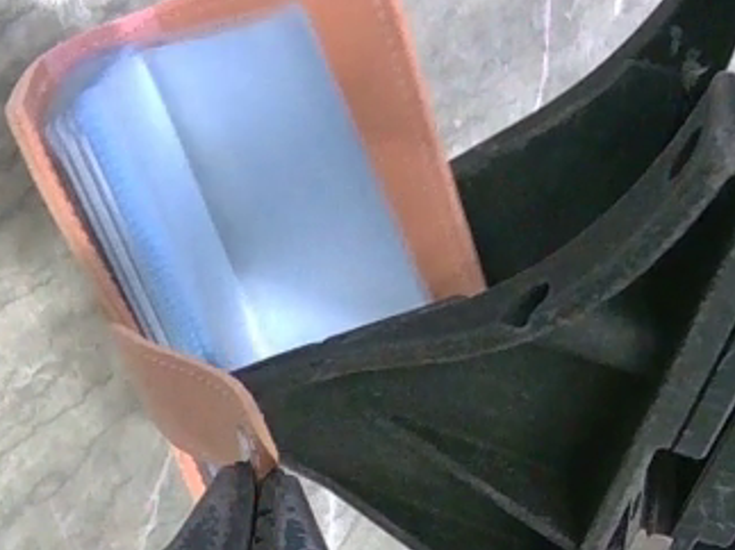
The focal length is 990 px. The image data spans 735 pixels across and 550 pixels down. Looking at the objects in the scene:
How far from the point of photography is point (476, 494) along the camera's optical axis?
180 mm

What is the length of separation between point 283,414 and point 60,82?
3.01 inches

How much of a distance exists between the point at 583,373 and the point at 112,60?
108 mm

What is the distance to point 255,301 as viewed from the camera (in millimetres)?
203

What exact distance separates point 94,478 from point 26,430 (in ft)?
0.077

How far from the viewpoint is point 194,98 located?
0.654ft

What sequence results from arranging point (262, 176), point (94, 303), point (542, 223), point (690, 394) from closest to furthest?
point (690, 394)
point (262, 176)
point (542, 223)
point (94, 303)

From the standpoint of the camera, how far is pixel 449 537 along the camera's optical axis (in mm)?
182

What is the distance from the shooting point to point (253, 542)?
109 millimetres

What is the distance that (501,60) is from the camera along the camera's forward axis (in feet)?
1.143

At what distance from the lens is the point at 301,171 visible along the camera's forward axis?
0.204 metres

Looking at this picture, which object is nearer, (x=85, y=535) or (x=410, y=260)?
(x=410, y=260)

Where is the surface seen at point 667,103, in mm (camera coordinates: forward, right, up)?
(204, 59, 34)

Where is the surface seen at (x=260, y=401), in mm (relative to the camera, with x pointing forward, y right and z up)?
(183, -20, -24)

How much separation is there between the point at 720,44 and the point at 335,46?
74mm

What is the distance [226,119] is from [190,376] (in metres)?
0.059

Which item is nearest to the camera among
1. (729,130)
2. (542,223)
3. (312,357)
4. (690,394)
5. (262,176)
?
(729,130)

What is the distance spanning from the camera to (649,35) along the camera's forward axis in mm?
200

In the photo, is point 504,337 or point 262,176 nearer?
point 504,337

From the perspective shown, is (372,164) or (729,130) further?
(372,164)

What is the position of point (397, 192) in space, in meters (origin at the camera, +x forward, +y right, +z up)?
(0.206, 0.006, 0.017)

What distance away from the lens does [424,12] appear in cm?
32.0

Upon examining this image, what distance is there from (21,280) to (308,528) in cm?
14.2
